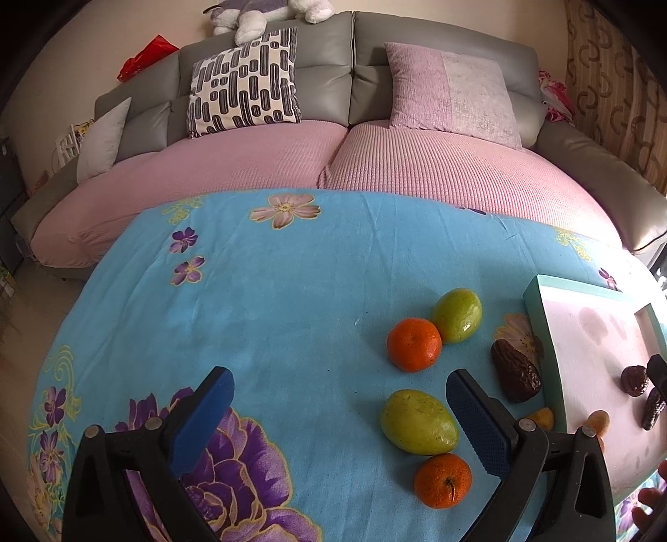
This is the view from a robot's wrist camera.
closer one (point (158, 240), the green fruit at (418, 422)) = the green fruit at (418, 422)
the table at (292, 292) distance to camera = 22.4 centimetres
depth order point (419, 127) vs point (345, 193) - farther = point (419, 127)
